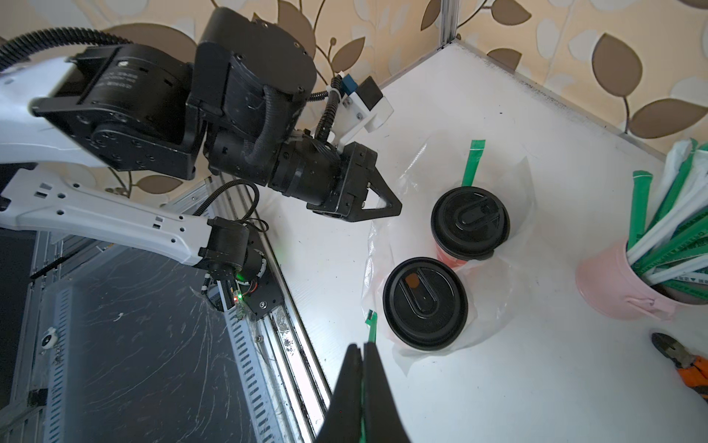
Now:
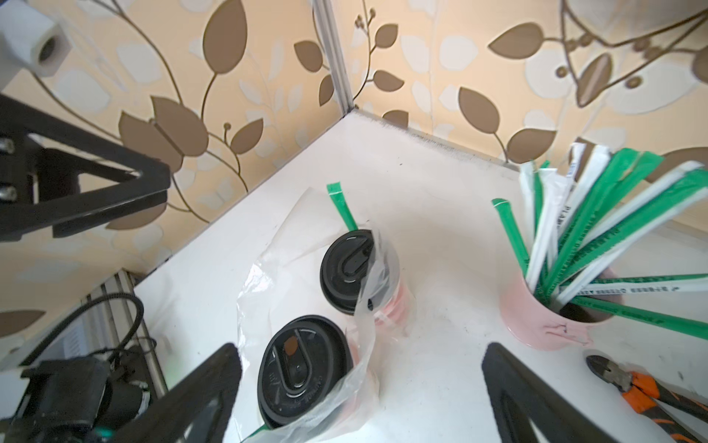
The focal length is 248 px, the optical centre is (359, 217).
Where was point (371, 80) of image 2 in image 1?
[488, 7]
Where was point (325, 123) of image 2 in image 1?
[420, 51]
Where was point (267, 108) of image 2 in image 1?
[372, 26]
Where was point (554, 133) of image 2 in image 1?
[706, 110]
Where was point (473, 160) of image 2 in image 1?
[586, 124]
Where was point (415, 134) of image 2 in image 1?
[523, 82]
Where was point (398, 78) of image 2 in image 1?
[525, 10]
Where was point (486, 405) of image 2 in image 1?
[541, 343]
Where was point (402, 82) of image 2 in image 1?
[528, 15]
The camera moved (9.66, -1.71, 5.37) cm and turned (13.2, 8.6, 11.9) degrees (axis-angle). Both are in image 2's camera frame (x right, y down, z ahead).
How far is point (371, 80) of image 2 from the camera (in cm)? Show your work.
In image 1: (488, 7)
Lens distortion: small, but non-square pixels can throw off triangulation
Estimated depth: about 69.6 cm
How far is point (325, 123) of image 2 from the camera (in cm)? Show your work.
In image 1: (420, 51)
Lens distortion: small, but non-square pixels can throw off triangulation
Estimated depth: about 81.7 cm
